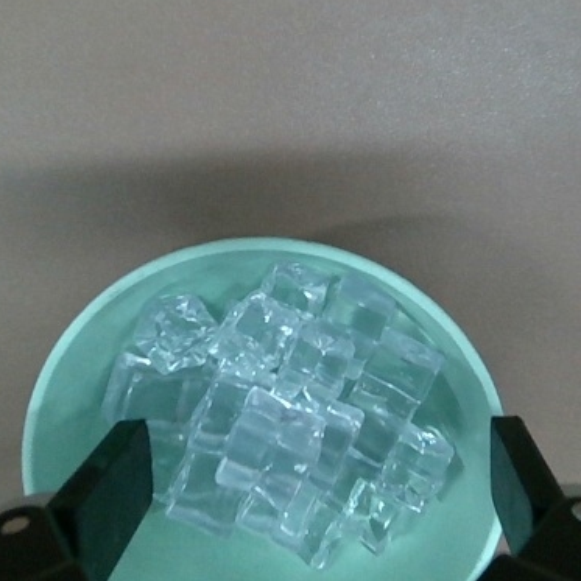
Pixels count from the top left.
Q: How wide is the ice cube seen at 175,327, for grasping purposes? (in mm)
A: 26
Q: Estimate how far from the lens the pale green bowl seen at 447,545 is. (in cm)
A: 18.1
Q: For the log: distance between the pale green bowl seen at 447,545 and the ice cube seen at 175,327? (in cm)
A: 10.6
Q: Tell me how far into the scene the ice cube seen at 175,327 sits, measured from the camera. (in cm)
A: 18.3
